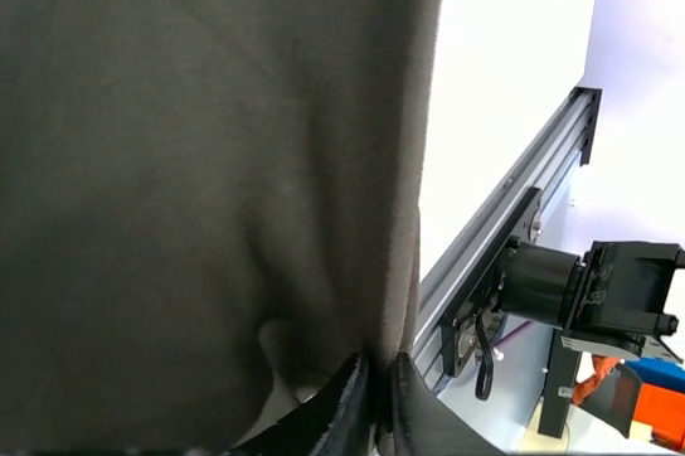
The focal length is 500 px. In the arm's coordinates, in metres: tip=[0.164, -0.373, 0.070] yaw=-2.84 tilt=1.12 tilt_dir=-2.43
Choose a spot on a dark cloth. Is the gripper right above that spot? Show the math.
Dark cloth: at (210, 155)
Going straight down, the gripper lands at: (379, 358)
Offset right in the image ≈ -0.003 m
Offset up in the image ≈ 0.055 m
Image right, in the arm's axes = (cos(yaw), sin(yaw)) = (cos(-2.84), sin(-2.84)) = (-0.955, -0.297)
Image up, in the arm's axes = (-sin(yaw), cos(yaw)) = (0.297, -0.955)
Move = offset right × image right + offset up × image up = -0.003 × (-0.955, -0.297) + 0.055 × (0.297, -0.955) = (0.019, -0.052) m
Target = tip + move = (0.164, -0.373) + (0.019, -0.052) = (0.183, -0.425) m
Distance to move = √(0.019² + (-0.052)²) = 0.055 m
Lined up (within 0.02 m)? 0.055 ≥ 0.02, so no
